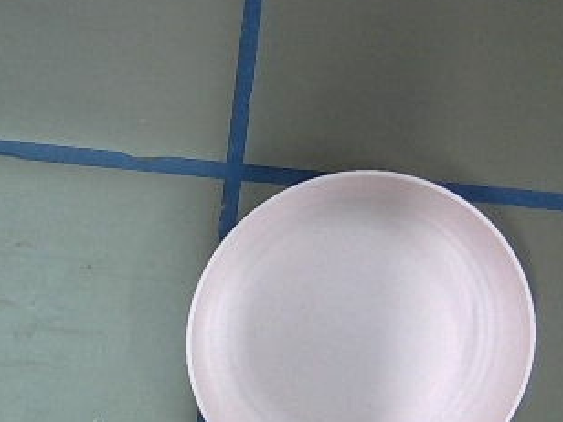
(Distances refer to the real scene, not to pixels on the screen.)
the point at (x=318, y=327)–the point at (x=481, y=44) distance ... 0.183 meters.
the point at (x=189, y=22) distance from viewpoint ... 0.484 meters.
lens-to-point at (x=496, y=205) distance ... 0.513 meters.
